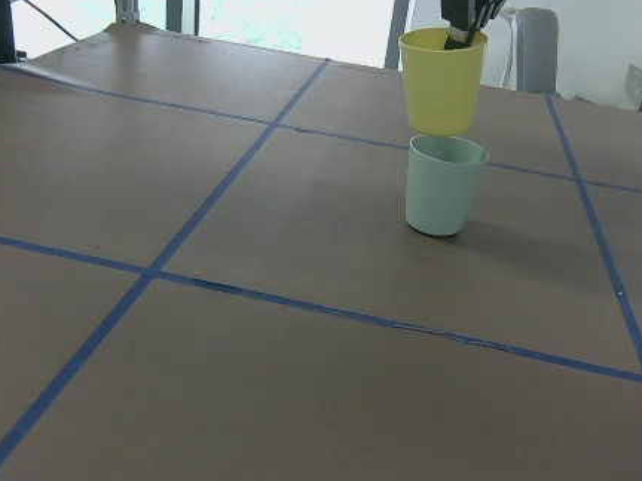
How far into the scene is the green cup at pixel column 445, row 184, counting from the camera? A rough figure will do. About 0.65 metres.
How far into the scene is the point at column 497, row 340, counting from the camera? A rough figure will do. About 0.54 metres.
How far into the scene is the point at column 329, row 394, counting from the camera? A rough figure will do. About 0.46 metres.
How far into the scene is the point at column 8, row 92, counting from the camera? A rough figure will do. About 0.88 metres.
How far into the scene is the point at column 425, row 382, counting from the camera? A rough figure will do. About 0.48 metres.
